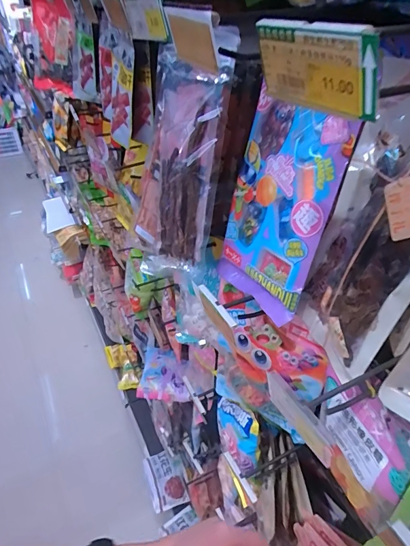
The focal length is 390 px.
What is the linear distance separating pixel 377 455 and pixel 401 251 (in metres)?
0.22

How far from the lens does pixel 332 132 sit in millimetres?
361

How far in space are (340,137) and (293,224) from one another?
9.5cm

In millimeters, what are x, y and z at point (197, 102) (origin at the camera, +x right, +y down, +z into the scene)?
(-9, -193, 437)

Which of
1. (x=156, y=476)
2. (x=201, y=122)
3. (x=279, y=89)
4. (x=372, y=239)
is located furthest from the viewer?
(x=156, y=476)

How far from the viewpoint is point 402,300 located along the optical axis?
0.33 meters

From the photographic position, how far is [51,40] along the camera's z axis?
3.607 ft

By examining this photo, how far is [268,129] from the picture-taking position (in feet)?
1.45

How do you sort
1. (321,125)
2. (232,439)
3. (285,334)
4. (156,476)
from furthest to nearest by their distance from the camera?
1. (156,476)
2. (232,439)
3. (285,334)
4. (321,125)

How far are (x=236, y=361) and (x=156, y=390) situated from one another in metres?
0.42

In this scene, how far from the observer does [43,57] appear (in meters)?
1.08

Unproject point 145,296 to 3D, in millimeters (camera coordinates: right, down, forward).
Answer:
(-161, 64, 1038)

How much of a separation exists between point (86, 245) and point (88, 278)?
0.17 metres

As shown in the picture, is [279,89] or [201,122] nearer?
[279,89]

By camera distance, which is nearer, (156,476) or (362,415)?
(362,415)

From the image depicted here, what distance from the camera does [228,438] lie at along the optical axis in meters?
0.74

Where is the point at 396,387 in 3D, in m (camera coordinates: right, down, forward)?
(0.179, 0.108, 0.360)

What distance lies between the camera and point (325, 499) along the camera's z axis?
82.3cm

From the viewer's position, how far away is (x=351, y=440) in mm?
432

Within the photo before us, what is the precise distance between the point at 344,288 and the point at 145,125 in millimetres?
455

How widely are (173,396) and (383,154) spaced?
0.77 m

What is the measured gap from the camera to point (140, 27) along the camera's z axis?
40.1 centimetres

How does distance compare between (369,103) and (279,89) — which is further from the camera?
(279,89)
